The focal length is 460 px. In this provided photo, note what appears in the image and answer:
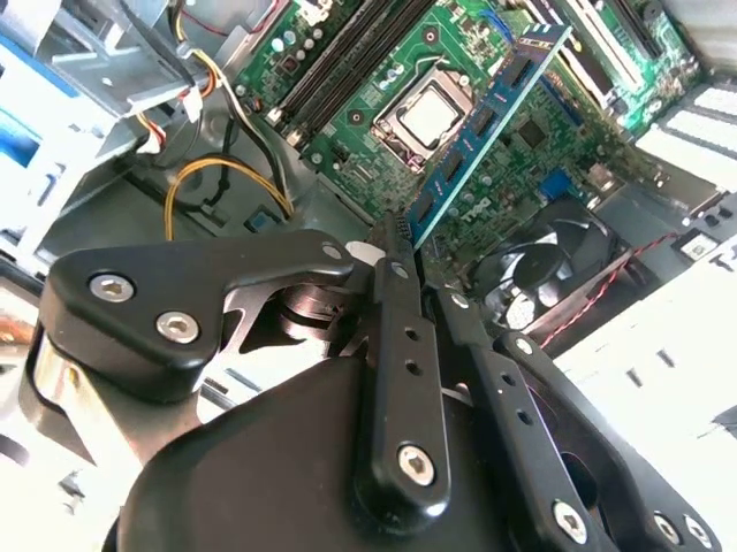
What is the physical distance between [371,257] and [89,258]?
8.1cm

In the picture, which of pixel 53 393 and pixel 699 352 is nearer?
pixel 53 393

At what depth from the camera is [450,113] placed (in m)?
0.33

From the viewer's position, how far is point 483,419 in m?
0.09

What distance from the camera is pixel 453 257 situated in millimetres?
394

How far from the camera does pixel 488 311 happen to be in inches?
12.09

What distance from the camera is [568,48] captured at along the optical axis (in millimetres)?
250

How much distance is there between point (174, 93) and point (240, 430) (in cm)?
24.0

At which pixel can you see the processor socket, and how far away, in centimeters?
[428, 113], 33.0 centimeters

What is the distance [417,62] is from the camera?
315 mm

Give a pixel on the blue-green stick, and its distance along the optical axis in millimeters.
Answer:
[484, 131], 154 millimeters

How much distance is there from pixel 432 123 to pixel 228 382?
0.23 metres

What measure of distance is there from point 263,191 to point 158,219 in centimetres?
8.4

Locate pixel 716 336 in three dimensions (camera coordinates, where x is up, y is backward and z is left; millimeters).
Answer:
(-64, -453, -351)

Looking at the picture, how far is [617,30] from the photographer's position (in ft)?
0.99

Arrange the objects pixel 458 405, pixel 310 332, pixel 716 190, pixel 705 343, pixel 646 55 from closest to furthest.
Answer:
pixel 458 405 → pixel 310 332 → pixel 716 190 → pixel 646 55 → pixel 705 343

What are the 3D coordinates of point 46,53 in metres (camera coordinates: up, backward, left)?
(0.093, -0.192, 0.137)

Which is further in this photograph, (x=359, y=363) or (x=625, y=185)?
(x=625, y=185)

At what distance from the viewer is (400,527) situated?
0.204 feet
